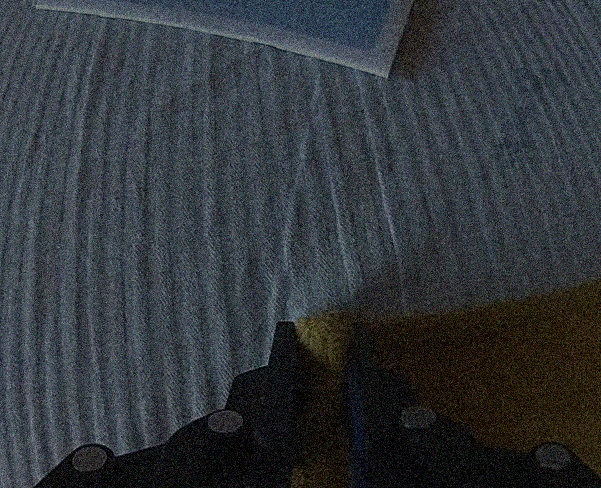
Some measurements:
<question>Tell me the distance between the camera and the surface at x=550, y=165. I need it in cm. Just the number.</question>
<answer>15.3</answer>
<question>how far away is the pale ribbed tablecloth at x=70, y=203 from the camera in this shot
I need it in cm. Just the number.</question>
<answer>14.8</answer>
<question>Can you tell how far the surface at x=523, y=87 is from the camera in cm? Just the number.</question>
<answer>16.6</answer>
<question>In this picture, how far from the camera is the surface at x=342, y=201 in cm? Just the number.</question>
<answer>14.7</answer>
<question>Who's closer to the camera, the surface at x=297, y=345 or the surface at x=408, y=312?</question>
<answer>surface at x=297, y=345</answer>
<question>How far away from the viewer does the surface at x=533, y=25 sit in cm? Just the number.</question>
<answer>18.1</answer>
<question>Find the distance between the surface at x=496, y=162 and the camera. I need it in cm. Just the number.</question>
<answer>15.3</answer>
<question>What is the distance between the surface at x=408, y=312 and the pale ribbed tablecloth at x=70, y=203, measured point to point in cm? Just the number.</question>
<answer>12.5</answer>
